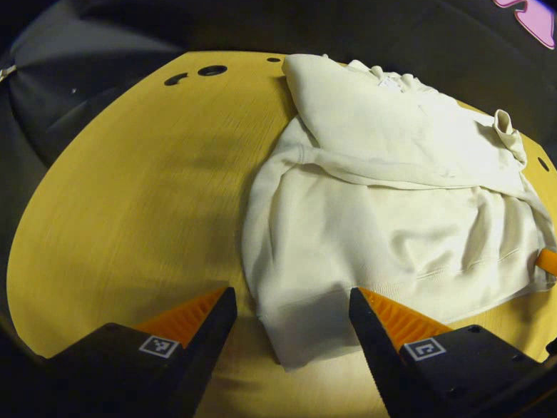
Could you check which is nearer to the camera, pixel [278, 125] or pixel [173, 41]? Pixel [278, 125]
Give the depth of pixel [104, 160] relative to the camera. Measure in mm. 208 millimetres
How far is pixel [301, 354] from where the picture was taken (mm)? 125 millimetres
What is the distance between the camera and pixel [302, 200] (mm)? 196 millimetres
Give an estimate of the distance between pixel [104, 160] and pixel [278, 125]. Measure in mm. 217 millimetres
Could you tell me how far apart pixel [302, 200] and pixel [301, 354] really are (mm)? 140 millimetres
